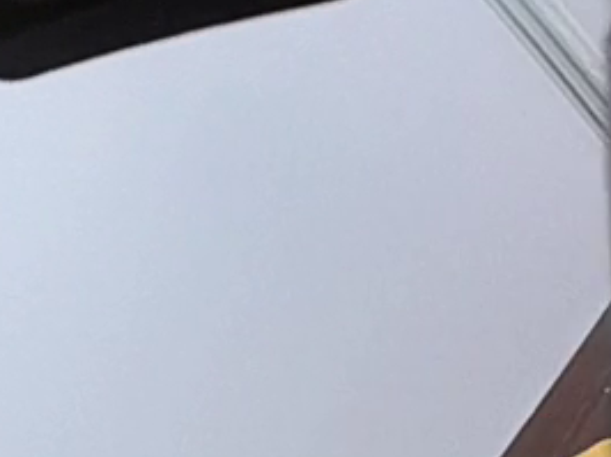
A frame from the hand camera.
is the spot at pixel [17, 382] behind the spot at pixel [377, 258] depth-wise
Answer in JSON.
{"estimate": false}
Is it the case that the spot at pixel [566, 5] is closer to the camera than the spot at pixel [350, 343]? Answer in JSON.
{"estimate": false}
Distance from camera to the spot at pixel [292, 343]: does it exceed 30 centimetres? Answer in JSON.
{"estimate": true}
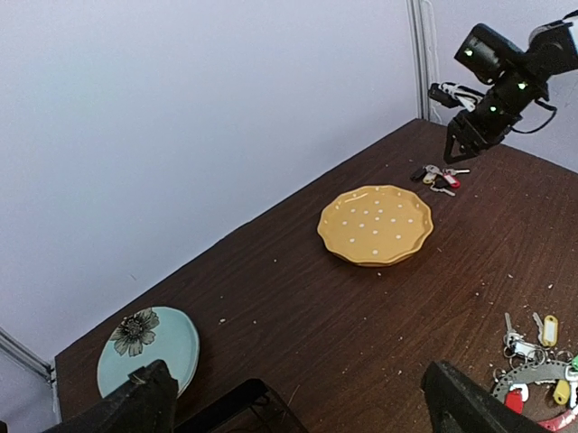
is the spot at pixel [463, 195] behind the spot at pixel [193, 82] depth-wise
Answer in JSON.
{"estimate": true}
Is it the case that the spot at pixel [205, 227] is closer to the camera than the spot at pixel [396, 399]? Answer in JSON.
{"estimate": false}
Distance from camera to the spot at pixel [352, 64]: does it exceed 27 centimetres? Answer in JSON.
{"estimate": true}
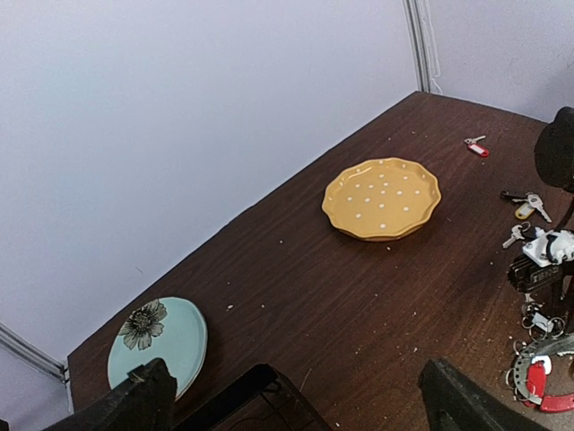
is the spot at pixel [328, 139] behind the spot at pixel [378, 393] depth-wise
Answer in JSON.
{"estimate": true}
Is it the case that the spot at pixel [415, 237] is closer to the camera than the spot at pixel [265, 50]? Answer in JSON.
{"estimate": true}
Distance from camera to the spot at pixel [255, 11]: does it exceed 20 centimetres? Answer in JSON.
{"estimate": true}
